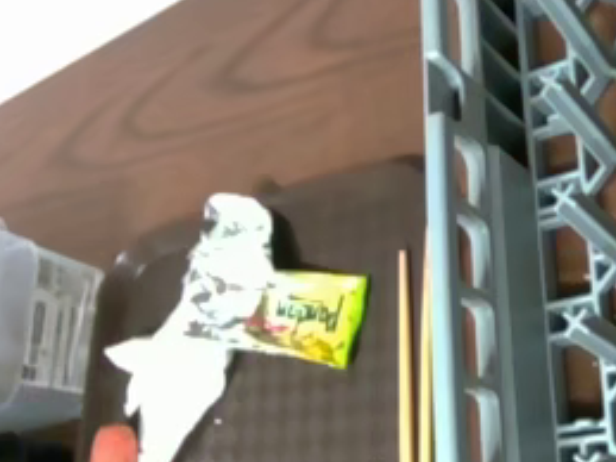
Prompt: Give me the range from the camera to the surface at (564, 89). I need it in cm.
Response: About 34.6cm from the camera.

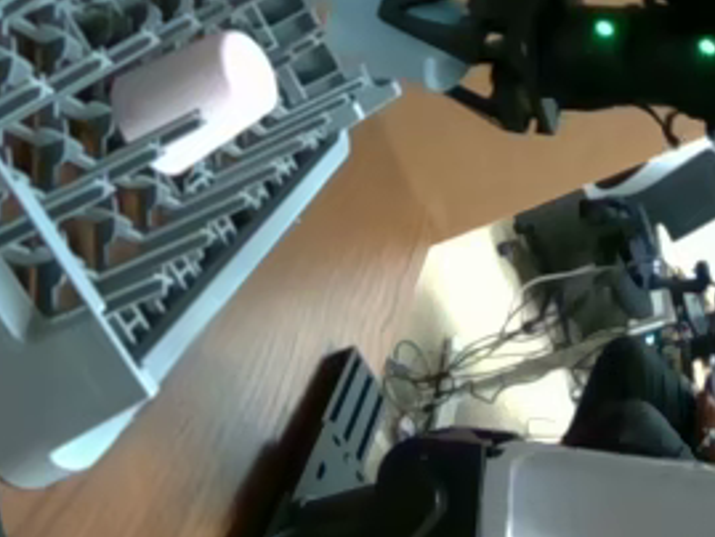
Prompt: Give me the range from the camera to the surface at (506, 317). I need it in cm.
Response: About 361.7cm from the camera.

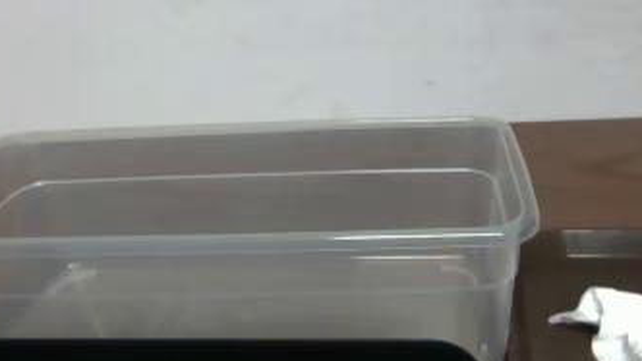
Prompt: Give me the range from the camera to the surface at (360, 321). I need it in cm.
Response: About 29.4cm from the camera.

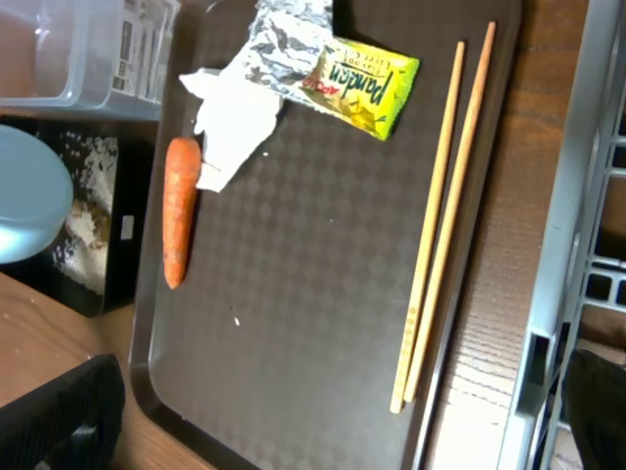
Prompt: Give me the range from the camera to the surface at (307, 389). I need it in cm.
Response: About 32.3cm from the camera.

